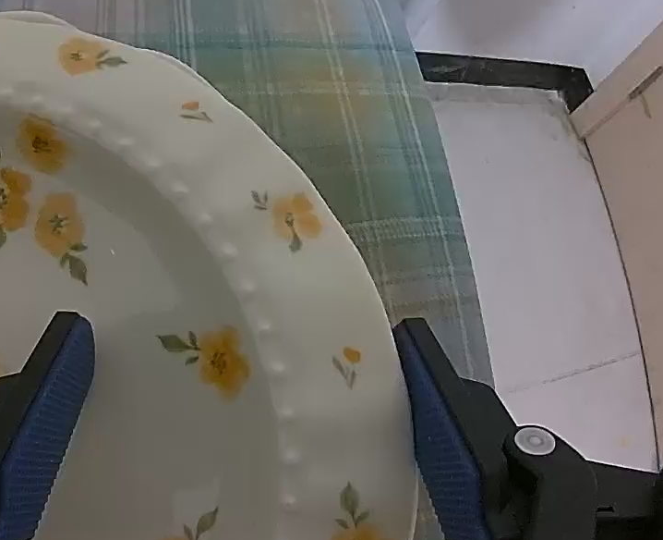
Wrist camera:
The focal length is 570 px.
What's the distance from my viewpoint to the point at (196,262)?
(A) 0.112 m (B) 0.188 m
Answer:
(A)
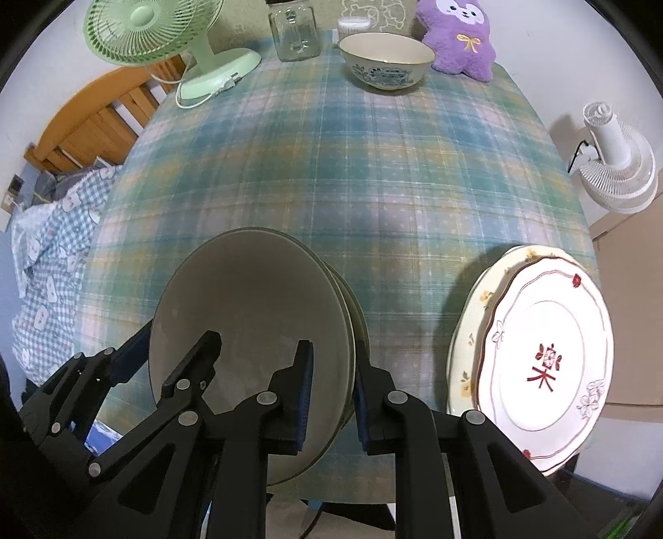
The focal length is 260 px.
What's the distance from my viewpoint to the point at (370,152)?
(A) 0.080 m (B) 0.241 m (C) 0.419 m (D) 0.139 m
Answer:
(B)
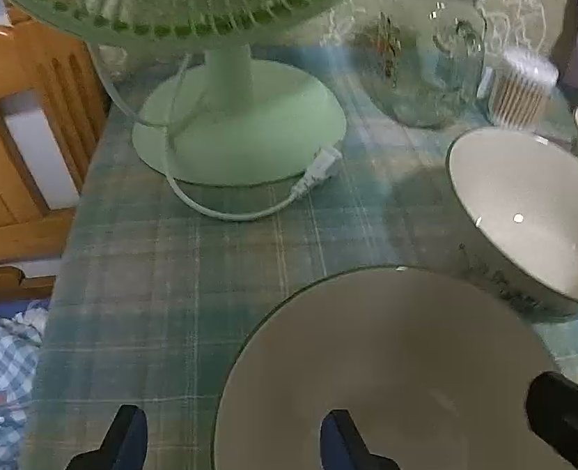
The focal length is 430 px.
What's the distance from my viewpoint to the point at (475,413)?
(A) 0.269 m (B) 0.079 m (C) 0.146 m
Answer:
(C)
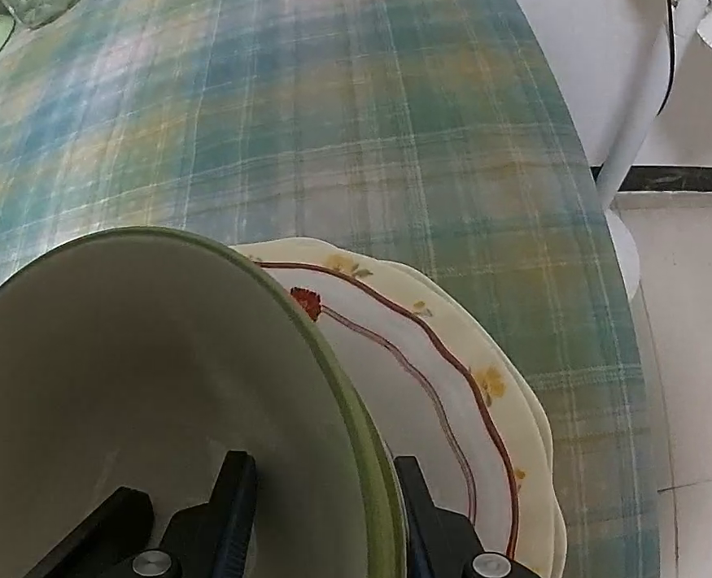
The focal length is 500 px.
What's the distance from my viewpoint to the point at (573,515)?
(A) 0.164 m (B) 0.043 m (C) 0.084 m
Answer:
(A)
